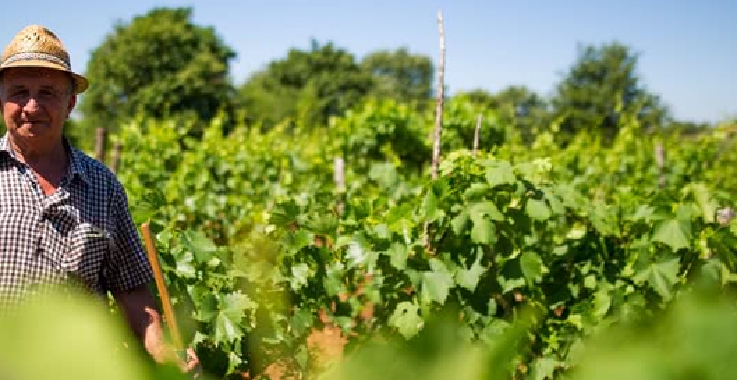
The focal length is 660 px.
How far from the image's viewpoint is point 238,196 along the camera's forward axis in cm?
807

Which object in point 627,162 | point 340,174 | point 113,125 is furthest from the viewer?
point 113,125

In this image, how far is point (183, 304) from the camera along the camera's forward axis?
337 cm

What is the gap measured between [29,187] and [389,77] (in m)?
70.1

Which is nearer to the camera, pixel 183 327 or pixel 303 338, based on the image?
pixel 183 327

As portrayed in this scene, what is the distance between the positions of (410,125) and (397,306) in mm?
5907

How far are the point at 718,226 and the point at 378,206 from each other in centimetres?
200

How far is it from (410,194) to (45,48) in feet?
12.4

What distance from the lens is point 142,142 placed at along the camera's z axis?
29.9 feet

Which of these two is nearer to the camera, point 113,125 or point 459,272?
point 459,272

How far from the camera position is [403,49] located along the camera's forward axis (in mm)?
72455

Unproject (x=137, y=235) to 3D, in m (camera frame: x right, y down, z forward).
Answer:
(-0.97, 0.19, 2.69)

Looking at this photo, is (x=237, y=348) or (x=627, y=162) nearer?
(x=237, y=348)

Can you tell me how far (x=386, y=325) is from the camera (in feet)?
13.2

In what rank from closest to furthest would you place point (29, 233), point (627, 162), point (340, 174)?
point (29, 233) → point (340, 174) → point (627, 162)

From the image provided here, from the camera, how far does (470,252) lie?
3760 mm

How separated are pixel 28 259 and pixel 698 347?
7.95 ft

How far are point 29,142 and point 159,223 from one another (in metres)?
1.33

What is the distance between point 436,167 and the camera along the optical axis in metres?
4.25

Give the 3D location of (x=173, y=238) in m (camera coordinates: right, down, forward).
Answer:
(-1.12, 0.28, 3.70)

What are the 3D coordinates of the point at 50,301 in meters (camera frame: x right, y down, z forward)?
(-0.13, 0.05, 0.26)

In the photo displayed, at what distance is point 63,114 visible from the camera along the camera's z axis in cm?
266

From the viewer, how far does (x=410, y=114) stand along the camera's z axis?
971cm
